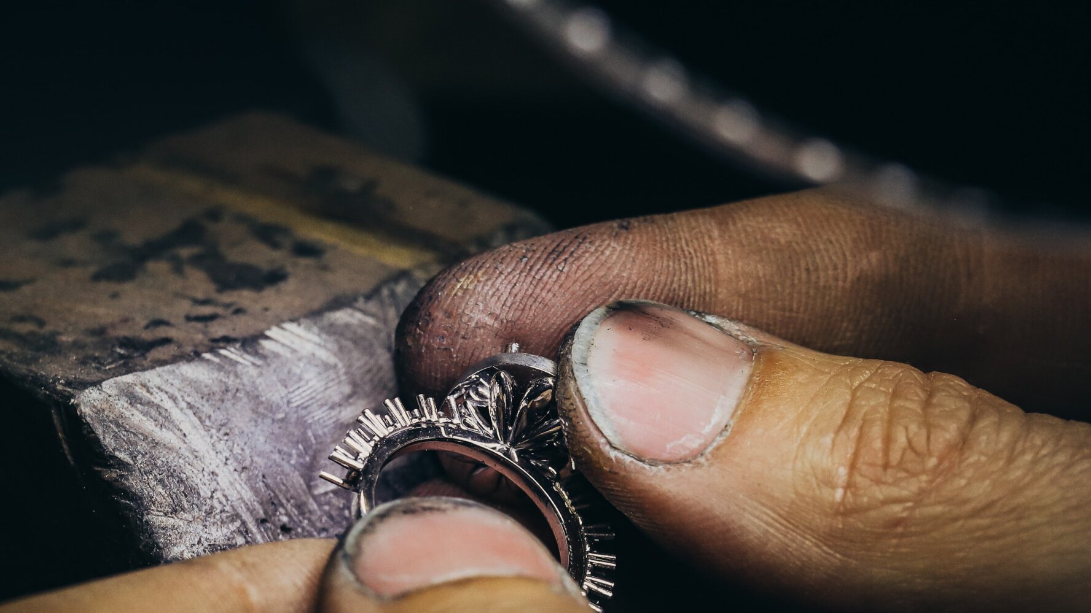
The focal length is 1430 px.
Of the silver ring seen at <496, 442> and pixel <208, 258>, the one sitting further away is pixel <208, 258>.
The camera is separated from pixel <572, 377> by 10 cm.
